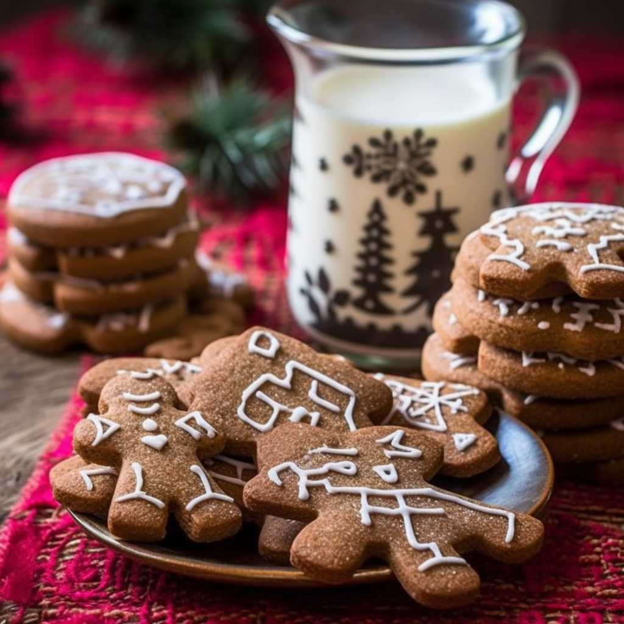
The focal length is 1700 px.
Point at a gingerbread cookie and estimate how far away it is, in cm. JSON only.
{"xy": [381, 510], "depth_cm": 57.9}
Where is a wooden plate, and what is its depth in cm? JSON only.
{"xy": [249, 568], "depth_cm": 57.4}
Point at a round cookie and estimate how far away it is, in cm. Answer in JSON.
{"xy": [108, 256], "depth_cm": 74.8}
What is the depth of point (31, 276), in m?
0.774
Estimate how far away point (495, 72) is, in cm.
72.7
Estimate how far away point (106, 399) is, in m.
0.625
